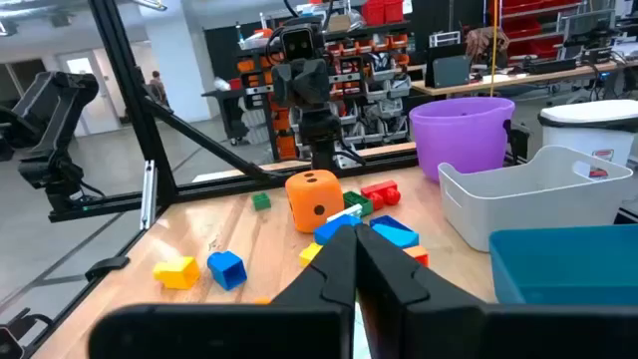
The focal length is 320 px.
Q: Is the blue brick at (224, 263) small enough across to fit a 78 mm opening?
A: Yes
Q: Please compute the straight-line distance between the green brick at (353, 198) and the blue brick at (224, 263). In mm, please.
A: About 237 mm
